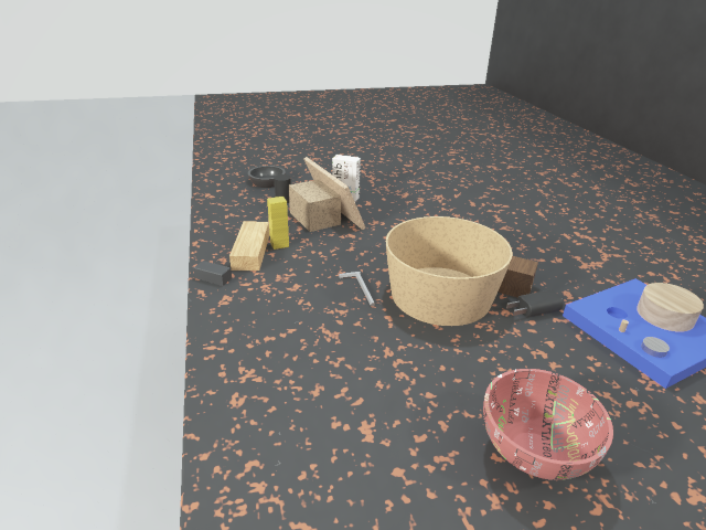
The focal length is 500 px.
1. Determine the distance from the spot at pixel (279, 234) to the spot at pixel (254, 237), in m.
around 0.03 m
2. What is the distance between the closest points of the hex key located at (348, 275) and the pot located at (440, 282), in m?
around 0.02 m
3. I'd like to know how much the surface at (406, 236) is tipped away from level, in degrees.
around 82°
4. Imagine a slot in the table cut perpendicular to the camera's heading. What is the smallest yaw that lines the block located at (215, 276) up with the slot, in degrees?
around 22°
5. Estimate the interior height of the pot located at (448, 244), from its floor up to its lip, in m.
around 0.06 m
